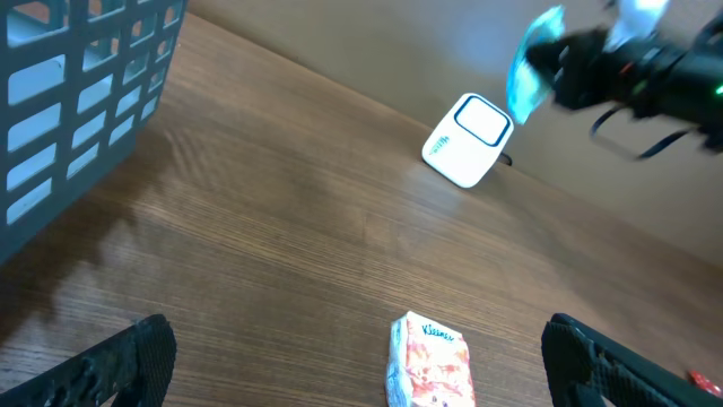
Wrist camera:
Question: Which direction along each gripper axis, and how far, to get the fingertips on the grey-blue plastic basket near column 86, row 49, in centimetres?
Answer: left 11.4 cm / up 6.4 cm / forward 9.3 cm

Question: Align with the orange plastic packet near column 427, row 369: left or right?
Answer: right

Question: Is the gripper going to be short of the orange plastic packet near column 427, row 369 even after moving 6.2 cm in the direction it points?
Answer: yes

Question: In the tool frame, what's the up/down move from the current aim to the orange plastic packet near column 427, row 369, in centimetres?
Answer: down 12.9 cm

